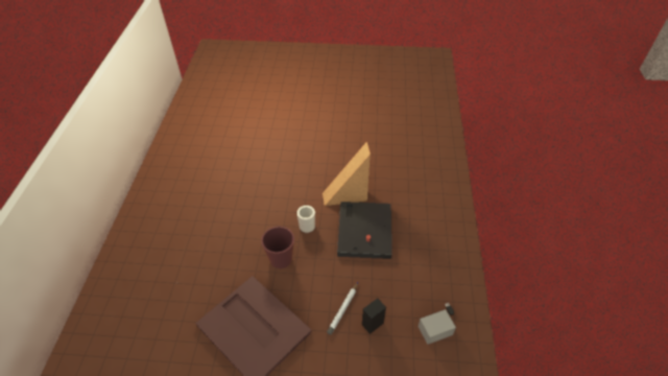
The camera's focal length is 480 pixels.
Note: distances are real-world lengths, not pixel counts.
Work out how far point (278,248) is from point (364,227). 20.6 cm
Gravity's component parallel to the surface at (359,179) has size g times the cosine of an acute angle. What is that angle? 0°
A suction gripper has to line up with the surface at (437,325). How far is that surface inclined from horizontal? 0°
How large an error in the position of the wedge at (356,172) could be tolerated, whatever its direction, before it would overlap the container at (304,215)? 5.6 cm
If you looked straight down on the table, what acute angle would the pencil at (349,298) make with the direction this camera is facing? 29°
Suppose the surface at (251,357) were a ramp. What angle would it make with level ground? 0°
